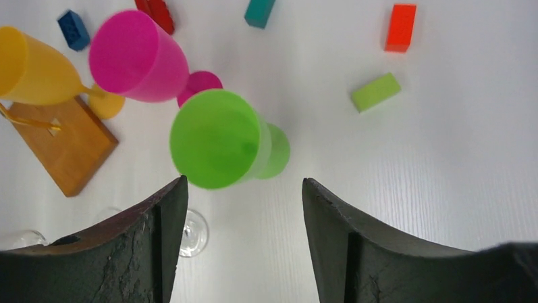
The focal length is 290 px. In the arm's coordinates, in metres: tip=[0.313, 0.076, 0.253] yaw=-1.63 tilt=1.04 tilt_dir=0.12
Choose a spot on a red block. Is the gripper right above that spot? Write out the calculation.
Red block: at (399, 35)
Spot straight below the gripper: (300, 184)
Offset right in the image ≈ 0.125 m
Offset up in the image ≈ 0.175 m
Image right, in the arm's axes = (cos(yaw), sin(yaw)) = (cos(-1.63), sin(-1.63)) = (-0.059, -0.998)
Image up, in the arm's axes = (-sin(yaw), cos(yaw)) = (0.998, -0.059)
Move = offset right × image right + offset up × image up = 0.125 × (-0.059, -0.998) + 0.175 × (0.998, -0.059) = (0.167, -0.135) m
New position = tip + move = (0.313, 0.076) + (0.167, -0.135) = (0.480, -0.059) m
Length of the move = √(0.167² + (-0.135)²) = 0.215 m
Lined up (within 0.02 m)? 0.215 ≥ 0.02, so no
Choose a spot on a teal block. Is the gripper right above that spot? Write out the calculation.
Teal block: at (262, 1)
Spot straight below the gripper: (300, 184)
Offset right in the image ≈ -0.042 m
Offset up in the image ≈ 0.246 m
Image right, in the arm's axes = (cos(yaw), sin(yaw)) = (cos(-1.63), sin(-1.63)) = (-0.059, -0.998)
Image up, in the arm's axes = (-sin(yaw), cos(yaw)) = (0.998, -0.059)
Move = offset right × image right + offset up × image up = -0.042 × (-0.059, -0.998) + 0.246 × (0.998, -0.059) = (0.248, 0.027) m
New position = tip + move = (0.313, 0.076) + (0.248, 0.027) = (0.561, 0.103) m
Length of the move = √(0.248² + 0.027²) = 0.249 m
Lined up (within 0.02 m)? 0.249 ≥ 0.02, so no
